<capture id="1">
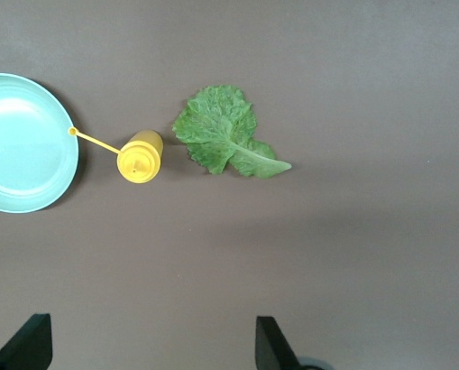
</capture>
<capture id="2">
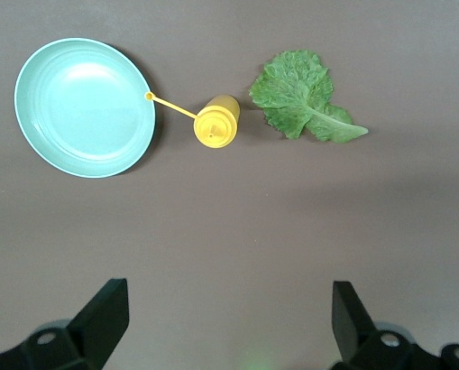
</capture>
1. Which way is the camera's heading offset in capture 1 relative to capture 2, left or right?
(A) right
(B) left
A
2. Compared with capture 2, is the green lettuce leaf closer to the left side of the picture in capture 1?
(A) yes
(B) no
A
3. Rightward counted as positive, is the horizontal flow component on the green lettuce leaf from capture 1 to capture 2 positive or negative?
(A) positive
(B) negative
A
